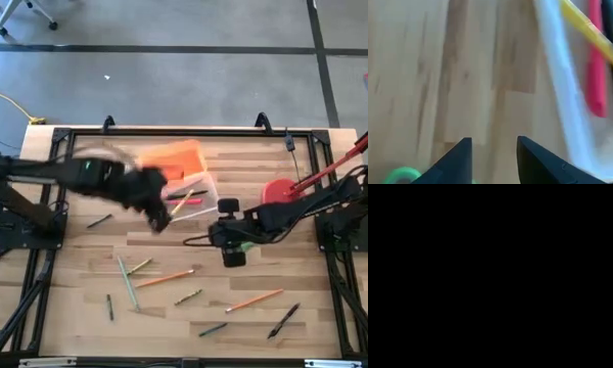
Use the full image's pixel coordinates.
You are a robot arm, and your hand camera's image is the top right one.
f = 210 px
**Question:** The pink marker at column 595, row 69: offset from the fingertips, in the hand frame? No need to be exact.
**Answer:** The fingertips need to go 104 millimeters right, 22 millimeters up and 102 millimeters forward.

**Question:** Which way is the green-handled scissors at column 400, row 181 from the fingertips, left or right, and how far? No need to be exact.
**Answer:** Around 62 millimeters left.

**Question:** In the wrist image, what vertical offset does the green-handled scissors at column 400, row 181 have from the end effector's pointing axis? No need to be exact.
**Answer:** Jog 46 millimeters down.

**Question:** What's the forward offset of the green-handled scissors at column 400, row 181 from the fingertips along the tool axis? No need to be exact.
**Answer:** About 28 millimeters.

